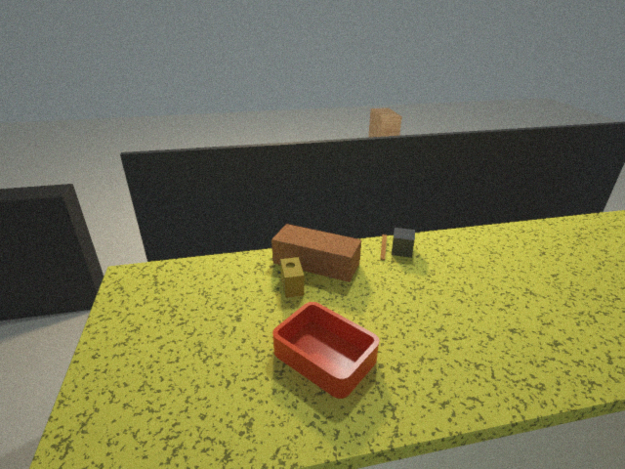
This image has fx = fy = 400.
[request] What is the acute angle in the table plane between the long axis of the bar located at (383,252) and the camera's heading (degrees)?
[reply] 11°.
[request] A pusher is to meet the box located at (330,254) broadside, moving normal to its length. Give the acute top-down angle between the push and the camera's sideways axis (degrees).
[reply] 68°.
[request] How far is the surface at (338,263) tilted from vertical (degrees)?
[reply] 0°.
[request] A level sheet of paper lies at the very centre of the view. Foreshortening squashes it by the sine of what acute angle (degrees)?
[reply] 31°.
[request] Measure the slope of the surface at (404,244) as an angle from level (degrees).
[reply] 89°.
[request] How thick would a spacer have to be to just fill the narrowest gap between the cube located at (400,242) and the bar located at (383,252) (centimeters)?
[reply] 1.3 centimeters.
